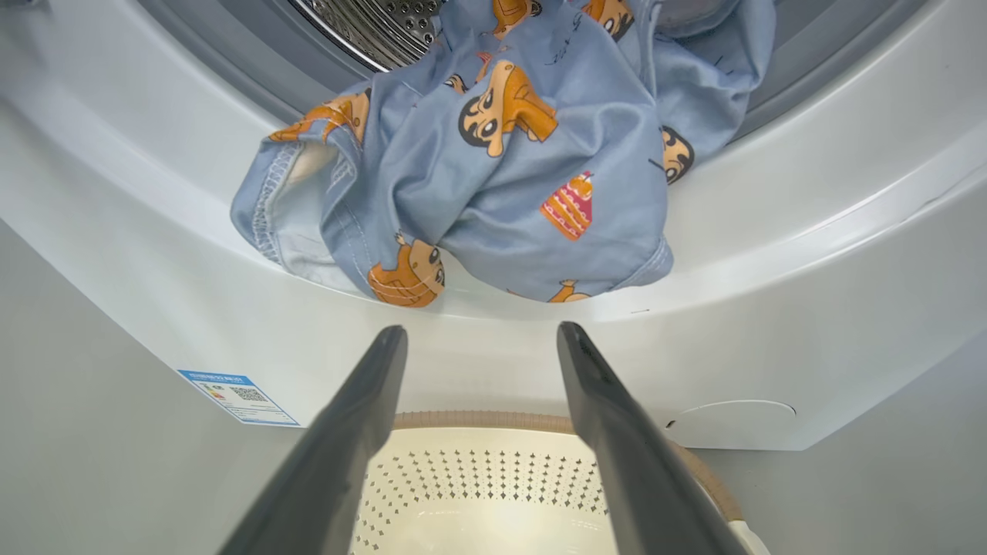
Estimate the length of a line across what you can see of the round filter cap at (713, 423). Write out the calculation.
Actual size ≈ 10.7 cm
Opposite edges: (668, 423), (789, 423)
Apparent size = 789 − 668 = 121 px
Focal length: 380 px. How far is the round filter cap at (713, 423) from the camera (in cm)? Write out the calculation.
Distance = focal length × actual size ÷ apparent size = 380 × 10.7 ÷ 121 = 33.6 cm
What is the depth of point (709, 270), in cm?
20.2
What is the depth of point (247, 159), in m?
0.183
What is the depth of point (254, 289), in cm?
22.4
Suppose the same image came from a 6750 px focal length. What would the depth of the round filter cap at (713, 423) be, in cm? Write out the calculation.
Distance = focal length × actual size ÷ apparent size = 6750 × 10.7 ÷ 121 = 596.9 cm
